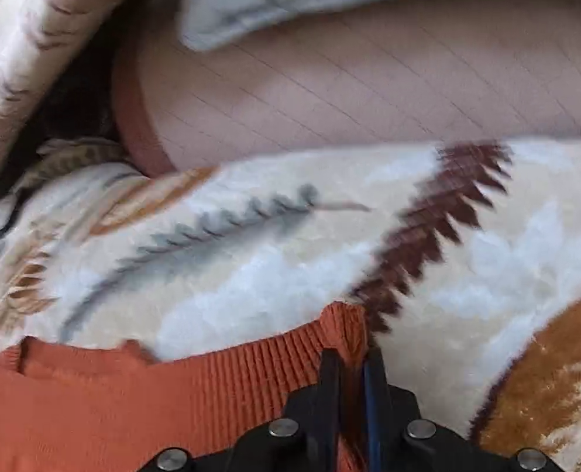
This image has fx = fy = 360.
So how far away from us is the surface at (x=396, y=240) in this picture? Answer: roughly 7.8 inches
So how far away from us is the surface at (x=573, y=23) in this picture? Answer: roughly 7.1 inches
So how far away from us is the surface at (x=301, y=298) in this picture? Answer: roughly 7.5 inches
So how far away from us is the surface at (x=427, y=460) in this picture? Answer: roughly 2.4 inches
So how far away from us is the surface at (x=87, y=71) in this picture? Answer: roughly 15.0 inches
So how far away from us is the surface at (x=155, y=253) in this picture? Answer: roughly 10.6 inches
